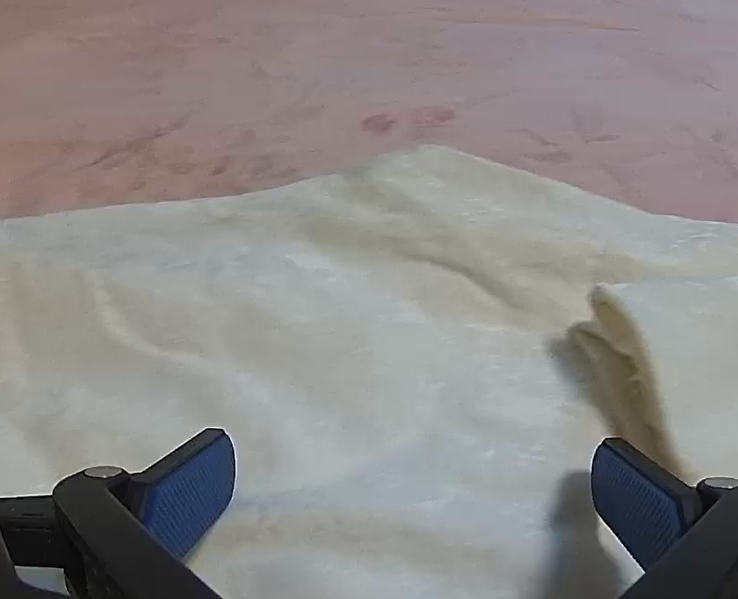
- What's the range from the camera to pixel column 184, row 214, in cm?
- 22.4 centimeters
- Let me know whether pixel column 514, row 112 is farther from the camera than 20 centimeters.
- yes
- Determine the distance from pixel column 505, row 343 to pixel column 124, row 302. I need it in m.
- 0.113 meters
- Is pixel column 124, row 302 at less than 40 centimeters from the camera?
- yes
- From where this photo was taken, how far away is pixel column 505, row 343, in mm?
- 194 millimeters
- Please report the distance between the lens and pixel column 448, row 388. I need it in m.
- 0.180 meters
